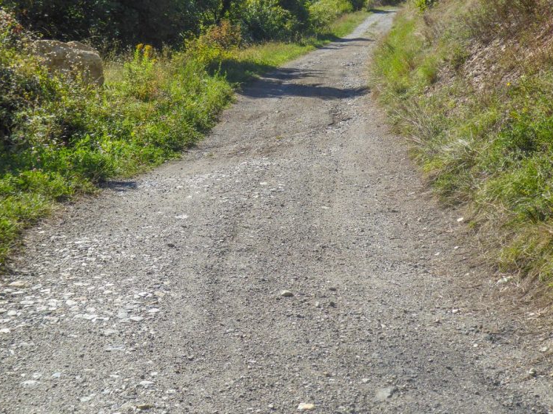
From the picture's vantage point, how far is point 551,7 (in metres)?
8.99

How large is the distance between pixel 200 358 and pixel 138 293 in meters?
1.12

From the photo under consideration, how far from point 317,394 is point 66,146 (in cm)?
662

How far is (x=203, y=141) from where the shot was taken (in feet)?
35.2

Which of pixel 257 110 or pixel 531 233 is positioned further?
pixel 257 110

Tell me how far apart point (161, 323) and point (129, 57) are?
12212mm

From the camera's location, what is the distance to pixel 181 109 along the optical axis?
11.7 meters

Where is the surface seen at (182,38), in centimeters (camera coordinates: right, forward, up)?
(-298, 1958, 533)

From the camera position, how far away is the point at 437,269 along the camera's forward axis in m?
5.12

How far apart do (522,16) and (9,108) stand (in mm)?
7737

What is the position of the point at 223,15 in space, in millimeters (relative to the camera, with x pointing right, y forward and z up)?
(-2154, 25327, 7843)

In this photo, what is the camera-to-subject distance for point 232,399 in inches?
134

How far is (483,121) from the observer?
7491 millimetres

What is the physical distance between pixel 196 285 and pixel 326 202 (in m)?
2.48

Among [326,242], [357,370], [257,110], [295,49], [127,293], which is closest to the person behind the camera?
[357,370]

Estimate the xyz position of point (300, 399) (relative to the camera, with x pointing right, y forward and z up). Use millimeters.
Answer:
(130, 3378, -1055)

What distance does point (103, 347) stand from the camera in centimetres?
394

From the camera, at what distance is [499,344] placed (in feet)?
12.8

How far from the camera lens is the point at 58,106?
9.33 meters

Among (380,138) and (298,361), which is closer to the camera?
(298,361)

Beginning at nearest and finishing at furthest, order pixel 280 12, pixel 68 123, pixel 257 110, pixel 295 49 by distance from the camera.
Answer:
1. pixel 68 123
2. pixel 257 110
3. pixel 295 49
4. pixel 280 12

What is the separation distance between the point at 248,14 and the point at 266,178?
22.8 metres

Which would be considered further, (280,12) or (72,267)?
(280,12)
